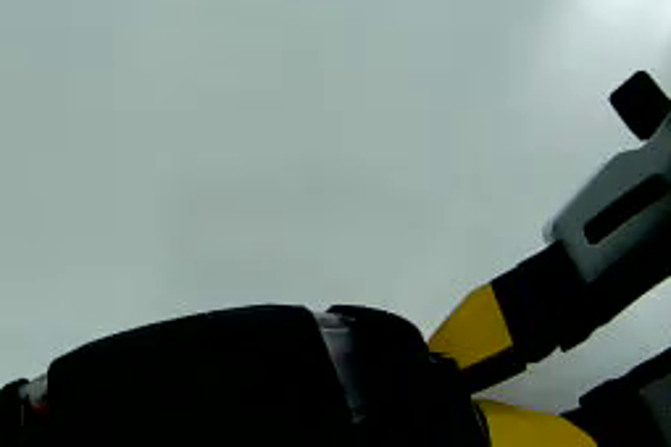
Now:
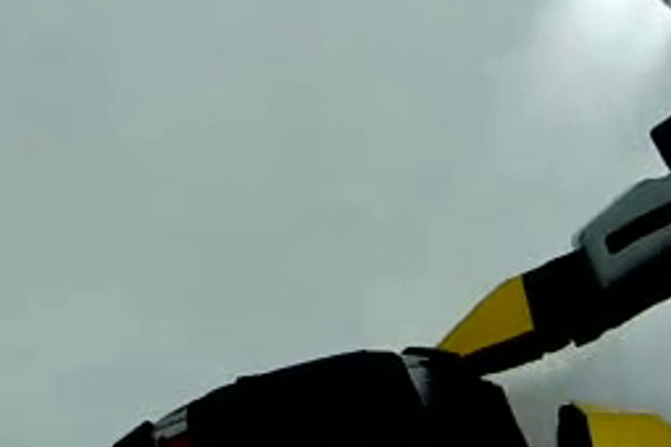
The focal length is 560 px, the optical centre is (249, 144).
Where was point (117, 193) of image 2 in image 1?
[72, 147]
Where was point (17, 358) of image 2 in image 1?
out of view
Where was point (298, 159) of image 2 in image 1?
[272, 115]
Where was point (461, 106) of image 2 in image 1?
[457, 69]
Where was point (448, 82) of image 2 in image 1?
[444, 45]
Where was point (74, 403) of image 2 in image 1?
[6, 364]
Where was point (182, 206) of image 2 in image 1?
[141, 161]
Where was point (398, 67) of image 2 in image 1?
[390, 27]
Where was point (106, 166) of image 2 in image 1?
[64, 120]
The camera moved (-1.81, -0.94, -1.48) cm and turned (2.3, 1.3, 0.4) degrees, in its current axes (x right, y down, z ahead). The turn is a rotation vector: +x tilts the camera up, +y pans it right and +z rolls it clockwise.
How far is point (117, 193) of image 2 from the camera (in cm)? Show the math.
In image 1: (72, 147)
Lens distortion: small
With the camera's turn undone = (72, 147) rotated by (-2.3, -1.3, -0.4) degrees = (58, 171)
Disparity in x = 58 - 117 = -59 px
Pixels from centre = 58 - 249 = -191 px
Depth = (focal length * move right - pixels from centre * move ahead) / disparity = (560 * (-1.81) - (-191) * (-1.48)) / (-59) = (-1013.6 - 282.68) / (-59) = -1296.28 / (-59) = 22.0 cm
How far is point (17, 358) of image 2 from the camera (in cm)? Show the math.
In image 1: out of view, so can't triangulate
Depth ≈ 14.9 cm
